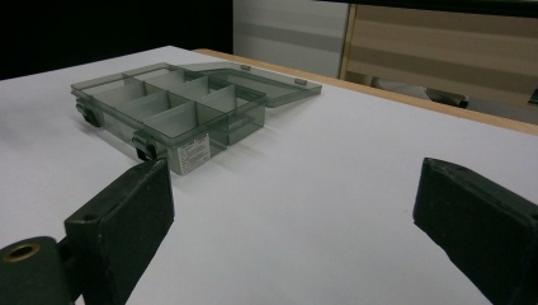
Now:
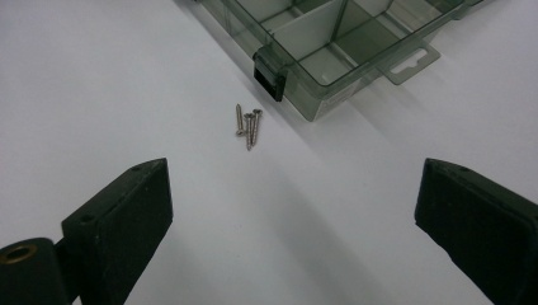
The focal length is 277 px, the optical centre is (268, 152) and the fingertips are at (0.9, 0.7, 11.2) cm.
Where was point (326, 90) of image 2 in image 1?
[176, 141]
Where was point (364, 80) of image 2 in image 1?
[215, 144]
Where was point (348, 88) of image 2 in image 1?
[201, 146]
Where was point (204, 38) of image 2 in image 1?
[103, 146]
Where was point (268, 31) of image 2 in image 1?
[139, 120]
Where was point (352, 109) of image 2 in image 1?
[213, 164]
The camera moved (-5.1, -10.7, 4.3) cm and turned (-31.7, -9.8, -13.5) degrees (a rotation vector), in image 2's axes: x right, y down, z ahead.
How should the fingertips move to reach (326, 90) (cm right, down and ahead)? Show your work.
Match in image 1: (176, 141)
Lens distortion: small
Corrected for the turn = (176, 141) rotated by (31.7, 9.8, 13.5) degrees = (239, -50)
Parallax in y = -50 - 90 = -140 px
Pixels from centre = -50 - 152 = -202 px
Depth = (focal length * move down - pixels from centre * move ahead) / parallax = (277 * (-10.7) - (-202) * 4.3) / (-140) = (-2963.9 - (-868.6)) / (-140) = -2095.3 / (-140) = 15.0 cm
Right of the camera = (x - centre x) * depth / focal length = (326 - 268) * 15.0 / 277 = 3.1 cm
Down from the camera = (y - centre y) * depth / focal length = (90 - 152) * 15.0 / 277 = -3.4 cm
From the fingertips = (right, down, depth) - fingertips = (3.1, -3.4, 15.0) - (0.9, 0.7, 11.2) = (2.2, -4.1, 3.8) cm
Would the fingertips close on that exact spot? no
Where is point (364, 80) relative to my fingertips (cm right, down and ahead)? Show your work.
Match in image 1: (215, 144)
Lens distortion: small
Corrected for the turn = (215, 144) rotated by (31.7, 9.8, 13.5) degrees = (283, -37)
Parallax in y = -37 - 80 = -117 px
Pixels from centre = -37 - 152 = -189 px
Depth = (focal length * move down - pixels from centre * move ahead) / parallax = (277 * (-10.7) - (-189) * 4.3) / (-117) = (-2963.9 - (-812.7)) / (-117) = -2151.2 / (-117) = 18.4 cm
Right of the camera = (x - centre x) * depth / focal length = (364 - 268) * 18.4 / 277 = 6.4 cm
Down from the camera = (y - centre y) * depth / focal length = (80 - 152) * 18.4 / 277 = -4.8 cm
From the fingertips = (right, down, depth) - fingertips = (6.4, -4.8, 18.4) - (0.9, 0.7, 11.2) = (5.5, -5.5, 7.2) cm
Would the fingertips close on that exact spot? no
